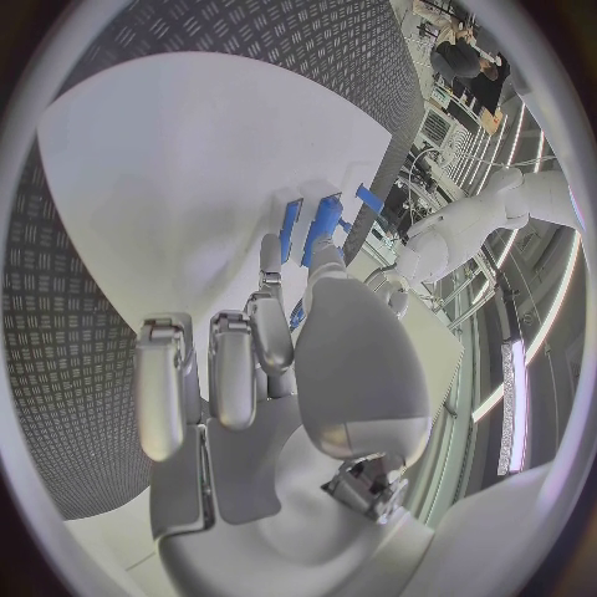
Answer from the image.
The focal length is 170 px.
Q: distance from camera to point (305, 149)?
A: about 10.6 cm
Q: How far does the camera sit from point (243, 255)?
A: about 12.4 cm
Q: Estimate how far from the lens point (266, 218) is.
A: about 12.0 cm
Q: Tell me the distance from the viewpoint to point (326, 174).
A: about 14.4 cm
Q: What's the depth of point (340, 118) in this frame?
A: about 10.9 cm
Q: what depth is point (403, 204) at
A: about 127.9 cm
